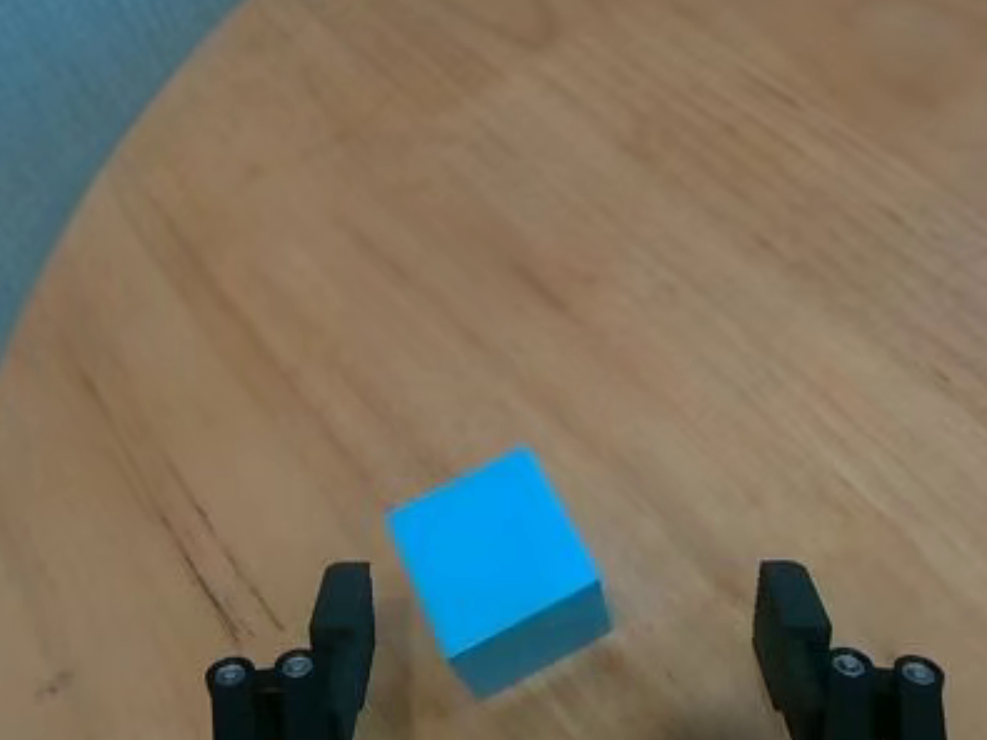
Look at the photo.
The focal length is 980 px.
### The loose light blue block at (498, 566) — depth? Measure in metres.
approximately 0.172 metres

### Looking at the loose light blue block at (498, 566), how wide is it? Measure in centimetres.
approximately 3.0 centimetres

